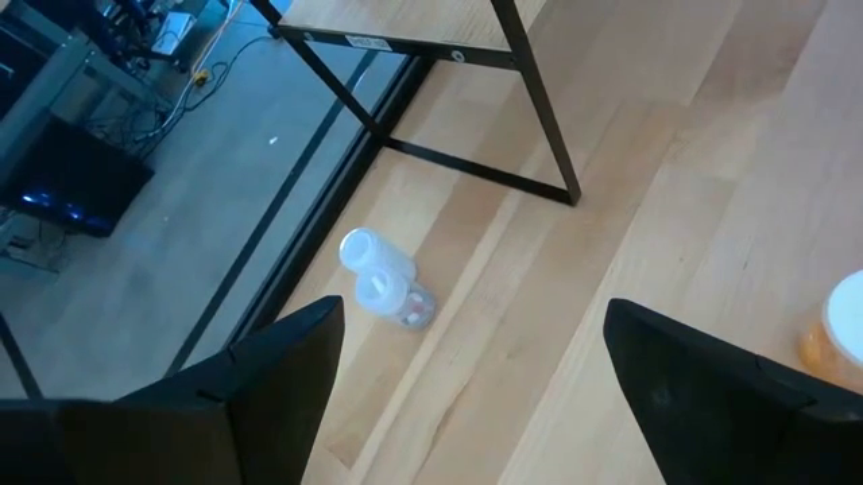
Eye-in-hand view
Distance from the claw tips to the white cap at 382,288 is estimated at 7.4 in.
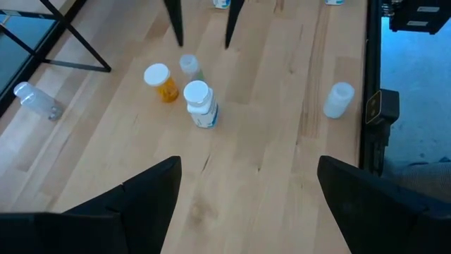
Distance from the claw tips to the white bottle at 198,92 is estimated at 10.1 in.
